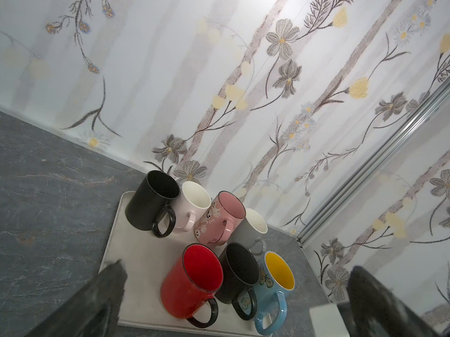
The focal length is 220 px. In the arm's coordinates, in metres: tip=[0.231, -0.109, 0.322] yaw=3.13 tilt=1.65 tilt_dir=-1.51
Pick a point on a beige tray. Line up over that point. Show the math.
Beige tray: pixel (136, 262)
Going straight down, the gripper lands: below the image
Offset right in the image: about 0.013 m
Offset up in the image: about 0.257 m
Image right, in the arm's axes = (cos(yaw), sin(yaw)) = (cos(3.13), sin(3.13)) = (-1.000, 0.012)
Image up, in the arm's axes = (-sin(yaw), cos(yaw)) = (-0.012, -1.000)
Move = offset right * image right + offset up * image up = 0.013 * (-1.000, 0.012) + 0.257 * (-0.012, -1.000) = (-0.016, -0.257) m
Goal = tip + move = (0.231, -0.109) + (-0.016, -0.257) = (0.215, -0.366) m
Distance to move = sqrt((-0.016)^2 + (-0.257)^2) = 0.257 m
Lined up already (within 0.02 m)? 0.257 >= 0.02, so no
